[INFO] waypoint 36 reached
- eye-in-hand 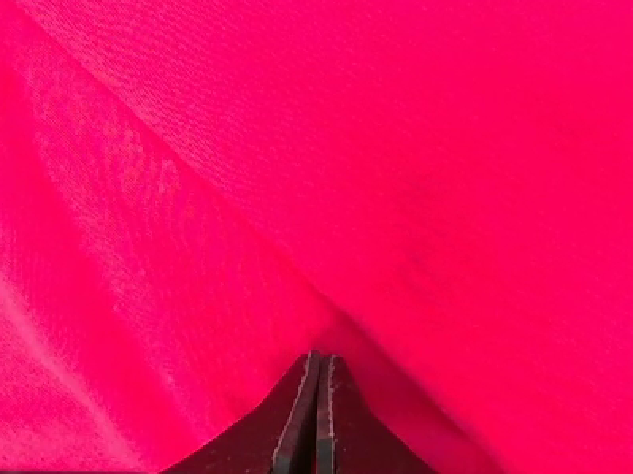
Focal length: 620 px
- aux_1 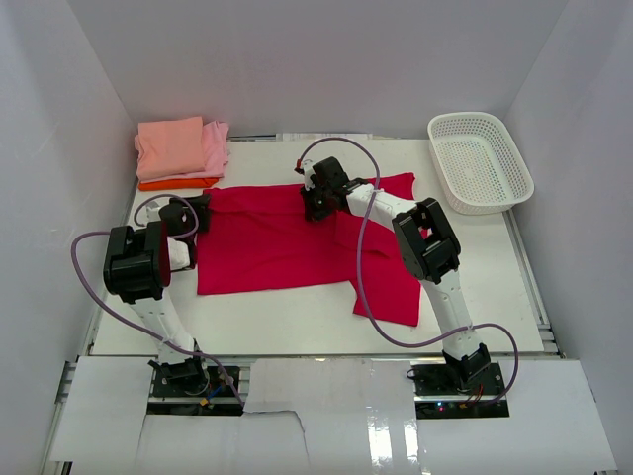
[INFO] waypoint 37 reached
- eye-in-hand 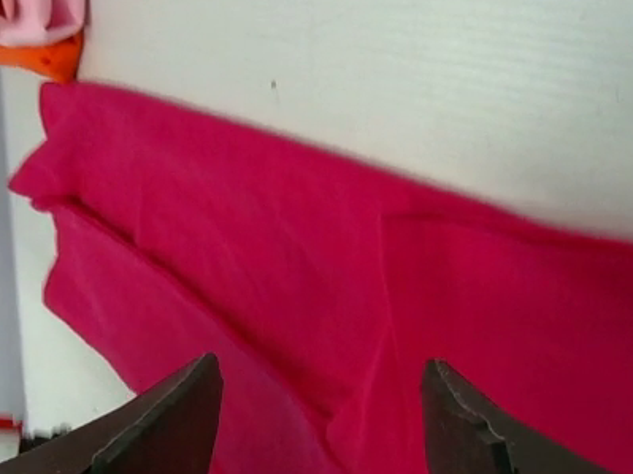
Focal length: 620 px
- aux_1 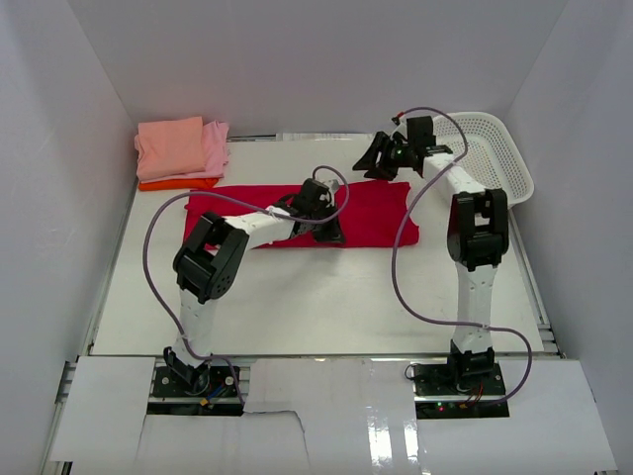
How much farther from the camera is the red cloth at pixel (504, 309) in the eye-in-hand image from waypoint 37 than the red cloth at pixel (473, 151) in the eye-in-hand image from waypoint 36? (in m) 0.075 m
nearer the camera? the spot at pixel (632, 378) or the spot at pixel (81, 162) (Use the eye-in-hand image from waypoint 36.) the spot at pixel (632, 378)
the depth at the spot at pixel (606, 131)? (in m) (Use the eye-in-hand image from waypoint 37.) 0.182 m
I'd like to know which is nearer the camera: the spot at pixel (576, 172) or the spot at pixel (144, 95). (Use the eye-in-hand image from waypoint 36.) the spot at pixel (576, 172)
